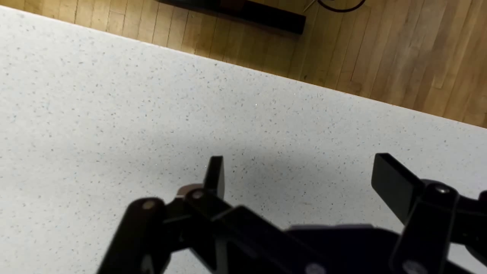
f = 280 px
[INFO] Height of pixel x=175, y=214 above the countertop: 24.3cm.
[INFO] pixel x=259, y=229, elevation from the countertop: 27.2cm.
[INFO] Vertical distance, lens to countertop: 34.9cm.
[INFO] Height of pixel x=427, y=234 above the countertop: 28.4cm.
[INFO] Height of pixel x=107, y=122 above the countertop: 0.0cm.
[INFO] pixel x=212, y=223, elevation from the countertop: 26.2cm.
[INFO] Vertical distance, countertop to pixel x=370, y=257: 28.4cm.
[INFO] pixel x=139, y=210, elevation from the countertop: 24.8cm.
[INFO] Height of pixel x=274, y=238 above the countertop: 27.8cm.
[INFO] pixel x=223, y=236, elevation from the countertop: 26.6cm.
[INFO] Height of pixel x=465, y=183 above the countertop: 0.0cm.
